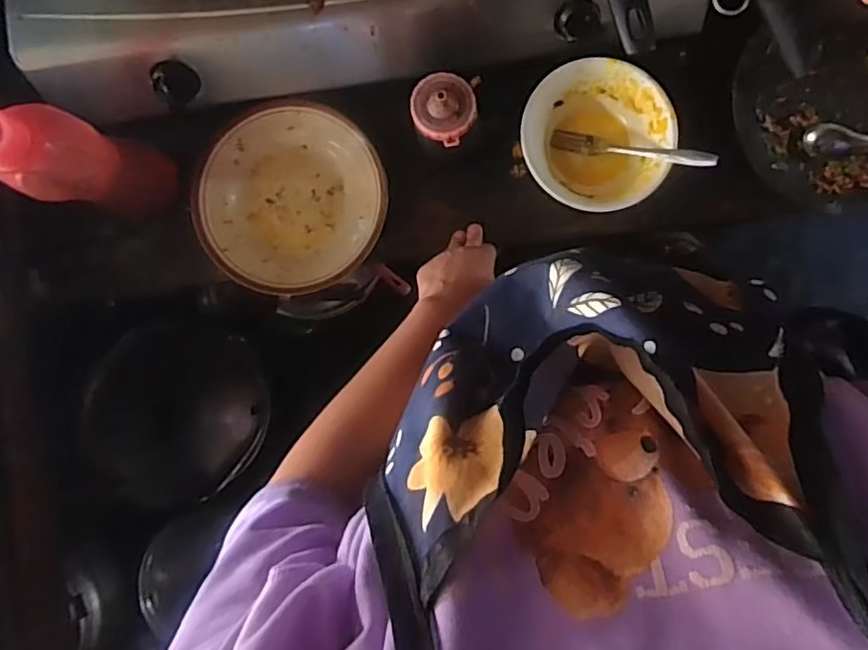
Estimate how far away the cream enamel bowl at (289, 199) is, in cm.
69.7
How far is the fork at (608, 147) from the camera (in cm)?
66.0
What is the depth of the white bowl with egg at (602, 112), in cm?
67.1
